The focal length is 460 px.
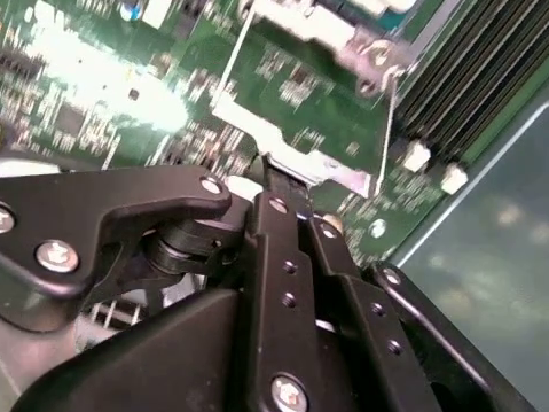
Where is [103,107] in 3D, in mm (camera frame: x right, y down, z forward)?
(-71, -41, 184)

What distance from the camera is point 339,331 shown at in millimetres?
95

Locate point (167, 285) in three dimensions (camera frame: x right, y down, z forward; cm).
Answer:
(-2.6, 1.9, 10.9)

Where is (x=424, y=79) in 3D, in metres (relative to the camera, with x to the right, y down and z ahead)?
(0.060, -0.050, 0.187)

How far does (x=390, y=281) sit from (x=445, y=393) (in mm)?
28

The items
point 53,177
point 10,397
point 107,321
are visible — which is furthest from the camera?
point 107,321

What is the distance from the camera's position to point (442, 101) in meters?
0.191

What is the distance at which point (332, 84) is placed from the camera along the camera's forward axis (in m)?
0.187

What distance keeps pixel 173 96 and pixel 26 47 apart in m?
0.060

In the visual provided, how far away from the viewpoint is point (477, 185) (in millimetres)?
205

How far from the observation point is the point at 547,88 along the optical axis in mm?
193

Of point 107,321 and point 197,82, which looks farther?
point 107,321

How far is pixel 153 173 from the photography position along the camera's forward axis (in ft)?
0.342

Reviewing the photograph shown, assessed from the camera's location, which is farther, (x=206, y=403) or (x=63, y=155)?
(x=63, y=155)

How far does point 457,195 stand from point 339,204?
0.052m

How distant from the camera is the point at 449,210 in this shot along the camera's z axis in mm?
213

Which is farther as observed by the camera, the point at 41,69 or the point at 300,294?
the point at 41,69

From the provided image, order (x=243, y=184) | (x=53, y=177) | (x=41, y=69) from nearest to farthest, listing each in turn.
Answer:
(x=53, y=177), (x=243, y=184), (x=41, y=69)

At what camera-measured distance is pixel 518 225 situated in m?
0.179

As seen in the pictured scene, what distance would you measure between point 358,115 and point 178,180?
0.109 meters

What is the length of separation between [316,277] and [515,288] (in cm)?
12.2

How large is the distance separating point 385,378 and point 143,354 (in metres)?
0.040

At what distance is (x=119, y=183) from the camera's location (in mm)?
94
